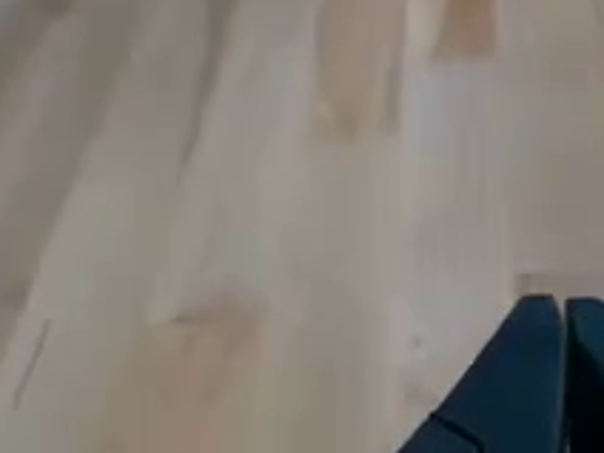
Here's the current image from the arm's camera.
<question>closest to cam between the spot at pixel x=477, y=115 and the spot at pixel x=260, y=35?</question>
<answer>The spot at pixel x=477, y=115 is closest.</answer>
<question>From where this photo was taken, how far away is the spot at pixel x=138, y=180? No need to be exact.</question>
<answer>About 16 inches.</answer>
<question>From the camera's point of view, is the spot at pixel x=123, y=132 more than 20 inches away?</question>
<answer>No</answer>
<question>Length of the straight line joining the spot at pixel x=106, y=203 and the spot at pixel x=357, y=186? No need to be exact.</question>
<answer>4 inches or so.</answer>
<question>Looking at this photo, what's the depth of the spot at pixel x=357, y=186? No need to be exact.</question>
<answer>The depth is 15 inches.</answer>
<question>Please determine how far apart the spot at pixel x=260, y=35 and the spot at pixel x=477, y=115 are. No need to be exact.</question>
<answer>They're about 5 inches apart.</answer>
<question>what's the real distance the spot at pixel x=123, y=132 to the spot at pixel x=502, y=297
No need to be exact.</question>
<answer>8 inches</answer>
